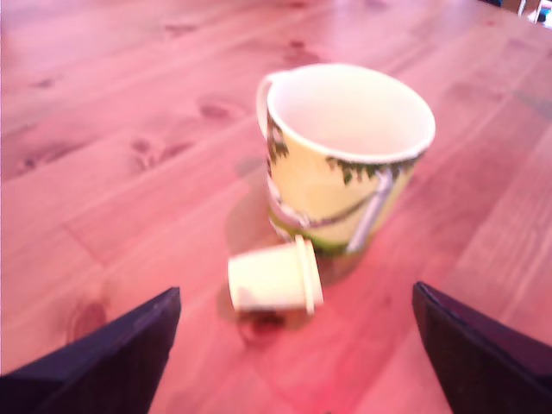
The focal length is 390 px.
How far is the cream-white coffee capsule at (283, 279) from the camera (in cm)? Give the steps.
Real span ≈ 4.4 cm
Opposite edges: (230, 291), (318, 272)
Apparent span = √((318 − 230)² + (291 − 272)²) = 90 px
Distance from the camera = focal length × real span / apparent span = 390 × 4.4 / 90 = 19.1 cm
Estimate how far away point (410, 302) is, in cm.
21.4
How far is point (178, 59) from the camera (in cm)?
36.1
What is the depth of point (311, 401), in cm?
17.4
